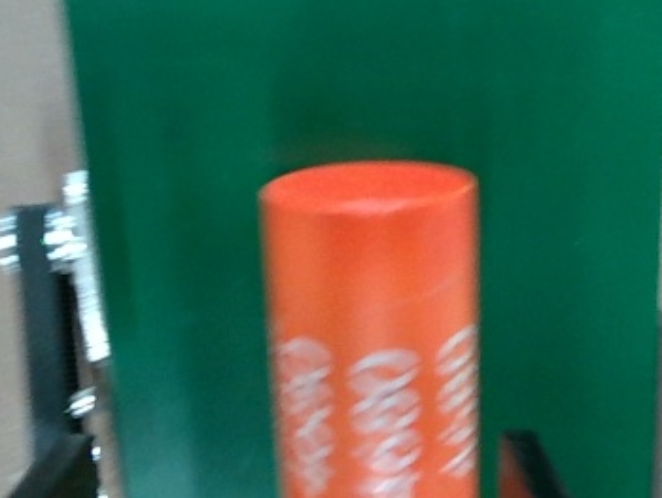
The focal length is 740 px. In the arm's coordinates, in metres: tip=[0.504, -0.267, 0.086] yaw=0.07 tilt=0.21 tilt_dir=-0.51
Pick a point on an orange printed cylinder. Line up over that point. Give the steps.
Orange printed cylinder: at (371, 360)
Where the gripper would land: (302, 454)
Error right in the picture: about 0.012 m
Error up in the picture: about 0.031 m
Picture right, in the arm's axes = (cos(yaw), sin(yaw)) = (cos(0.07), sin(0.07)) = (0.998, 0.070)
Picture up, in the arm's axes = (-sin(yaw), cos(yaw)) = (-0.070, 0.998)
Move = error right * picture right + error up * picture up = 0.012 * (0.998, 0.070) + 0.031 * (-0.070, 0.998) = (0.010, 0.032) m
New position = tip + move = (0.504, -0.267) + (0.010, 0.032) = (0.514, -0.235) m
Length of the move = sqrt(0.010^2 + 0.032^2) = 0.034 m
Already lined up (within 0.02 m)? 0.034 >= 0.02, so no
